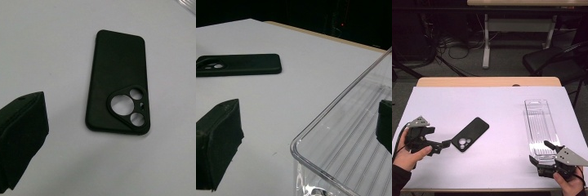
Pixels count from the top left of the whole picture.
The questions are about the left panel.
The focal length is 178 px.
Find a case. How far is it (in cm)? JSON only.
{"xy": [119, 77], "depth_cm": 23.8}
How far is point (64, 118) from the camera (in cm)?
20.5
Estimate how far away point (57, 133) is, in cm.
19.4
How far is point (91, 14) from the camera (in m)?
0.304
